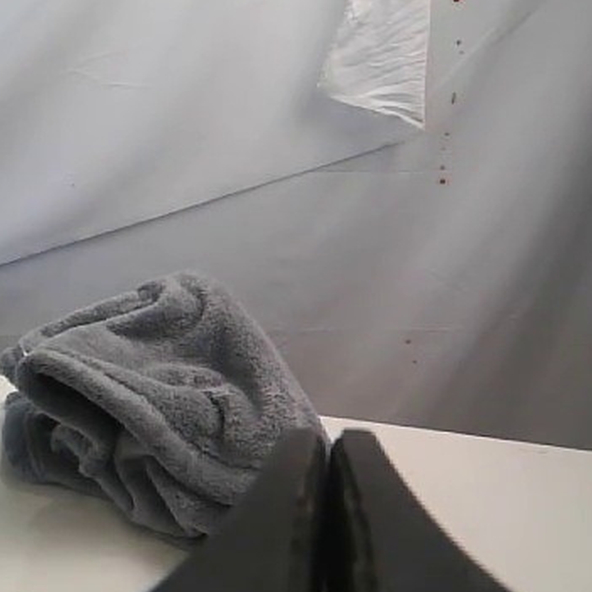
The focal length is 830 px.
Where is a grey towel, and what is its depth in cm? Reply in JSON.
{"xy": [157, 397], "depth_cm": 50.8}
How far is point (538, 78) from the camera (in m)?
1.17
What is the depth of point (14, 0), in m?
1.13
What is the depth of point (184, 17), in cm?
114.3
